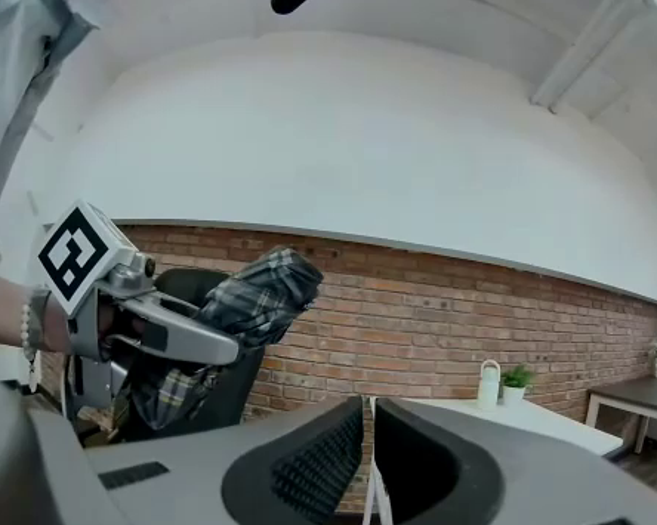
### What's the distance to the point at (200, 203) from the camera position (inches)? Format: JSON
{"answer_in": 43.7}

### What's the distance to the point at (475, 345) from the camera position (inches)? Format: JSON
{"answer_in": 35.5}

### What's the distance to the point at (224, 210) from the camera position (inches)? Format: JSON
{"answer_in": 42.5}

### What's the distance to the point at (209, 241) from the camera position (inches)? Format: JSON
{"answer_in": 47.7}

